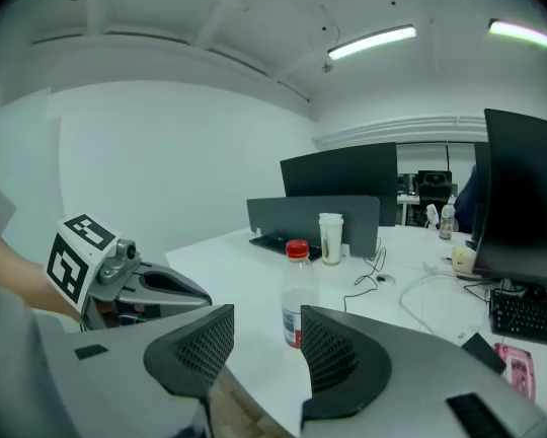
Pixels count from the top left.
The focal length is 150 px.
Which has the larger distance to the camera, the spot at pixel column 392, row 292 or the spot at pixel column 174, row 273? the spot at pixel column 392, row 292
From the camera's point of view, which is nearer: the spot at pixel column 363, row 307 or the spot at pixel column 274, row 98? the spot at pixel column 363, row 307
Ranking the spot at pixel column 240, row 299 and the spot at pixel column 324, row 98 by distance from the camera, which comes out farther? the spot at pixel column 324, row 98
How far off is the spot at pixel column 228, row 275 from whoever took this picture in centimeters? roughly 56.2cm
